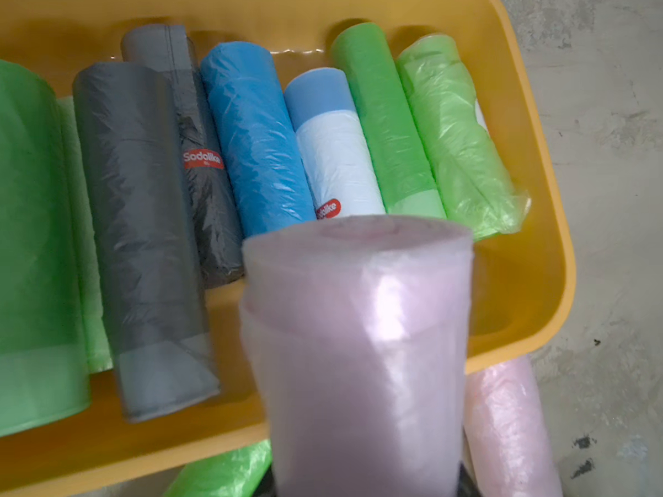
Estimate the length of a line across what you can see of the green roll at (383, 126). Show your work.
Real size: about 3.4 cm
Edge pixels: (364, 133), (412, 117)
Size in pixels = sqrt((412 - 364)^2 + (133 - 117)^2) = 51 px
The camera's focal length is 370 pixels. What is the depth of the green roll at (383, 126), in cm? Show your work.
Distance = focal length * real size / size in pixels = 370 * 3.4 / 51 = 24.7 cm
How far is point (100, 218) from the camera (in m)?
0.159
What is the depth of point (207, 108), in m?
0.211
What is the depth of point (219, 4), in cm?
22.9
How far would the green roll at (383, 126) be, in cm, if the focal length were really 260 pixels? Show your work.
Distance = focal length * real size / size in pixels = 260 * 3.4 / 51 = 17.3 cm
